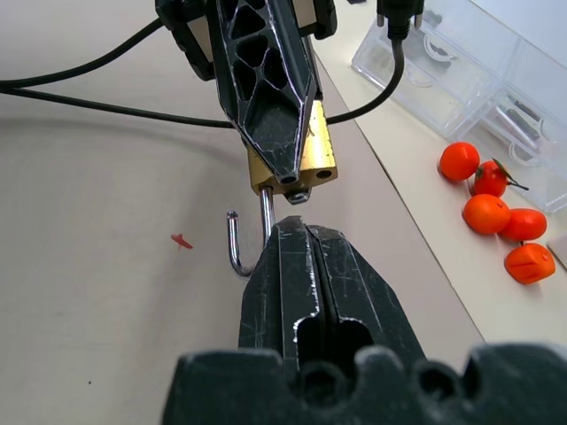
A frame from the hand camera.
**Say the depth of the point at (427, 123).**
Approximately 48.1 centimetres.

**Say the depth of the point at (54, 312).**
Around 17.0 centimetres.

**How far does the camera sit from the point at (501, 230)?**
Approximately 39.3 centimetres.

**What's the distance from my viewpoint to the point at (510, 257)?**
Depth: 36.1 centimetres.

**Would you say the point at (22, 375) sits under 25 centimetres away from the camera?**
Yes

**Verify: the point at (518, 249) has smaller depth from the camera than the point at (314, 21).**
No

**How far are the point at (54, 312) and the point at (518, 249) from each other?**
About 40.8 centimetres, straight-line.

